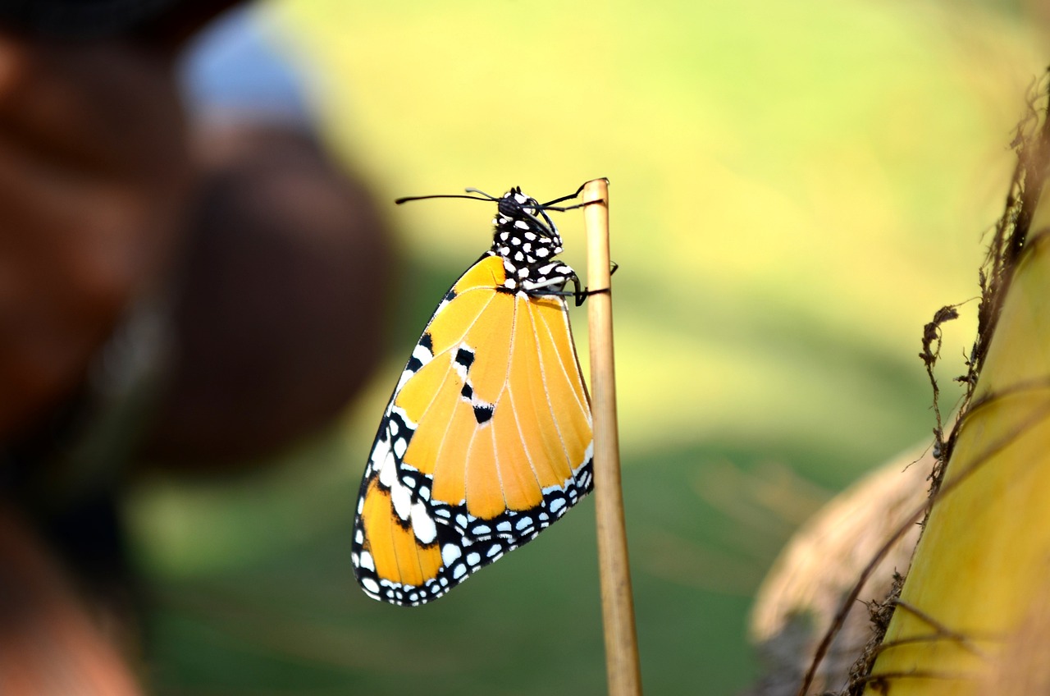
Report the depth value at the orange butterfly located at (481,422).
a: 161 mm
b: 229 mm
a
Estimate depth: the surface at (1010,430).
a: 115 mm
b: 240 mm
a
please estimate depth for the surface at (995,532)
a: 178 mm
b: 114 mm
b
